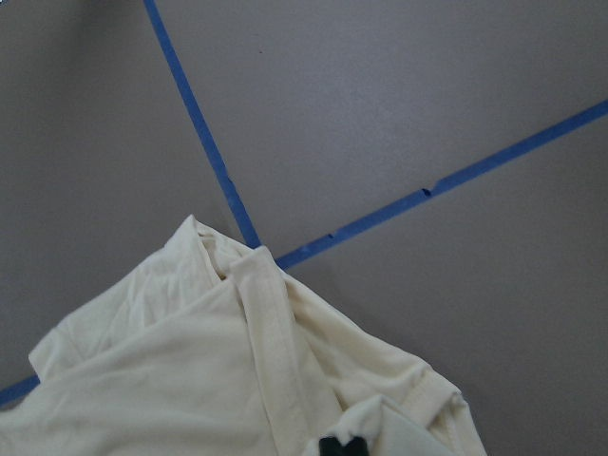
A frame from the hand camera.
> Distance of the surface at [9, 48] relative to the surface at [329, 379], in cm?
~44.8 cm
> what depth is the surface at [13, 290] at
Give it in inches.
~13.1 in
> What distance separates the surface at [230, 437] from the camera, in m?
~0.259 m
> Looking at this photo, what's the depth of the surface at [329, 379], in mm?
~267 mm
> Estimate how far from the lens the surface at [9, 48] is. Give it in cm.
~43.8 cm
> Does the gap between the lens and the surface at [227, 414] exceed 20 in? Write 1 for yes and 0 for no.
0
